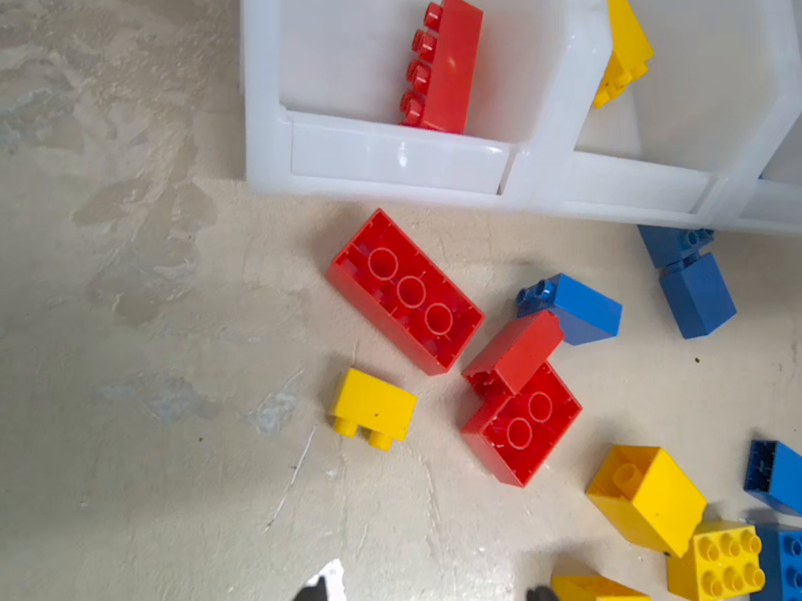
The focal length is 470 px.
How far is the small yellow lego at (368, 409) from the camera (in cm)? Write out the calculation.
Physical size ≈ 3.2 cm
Opposite edges: (336, 397), (408, 425)
Size in the image = √((408 - 336)² + (425 - 397)²) = 77 px
Distance = focal length · physical size / size in the image = 470 · 3.2 / 77 = 19.5 cm
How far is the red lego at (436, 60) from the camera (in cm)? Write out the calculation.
Physical size ≈ 2.6 cm
Opposite edges: (416, 57), (474, 67)
Size in the image = √((474 - 416)² + (67 - 57)²) = 59 px
Distance = focal length · physical size / size in the image = 470 · 2.6 / 59 = 20.7 cm
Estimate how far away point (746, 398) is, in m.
0.297
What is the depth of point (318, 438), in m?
0.197
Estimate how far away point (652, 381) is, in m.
0.270
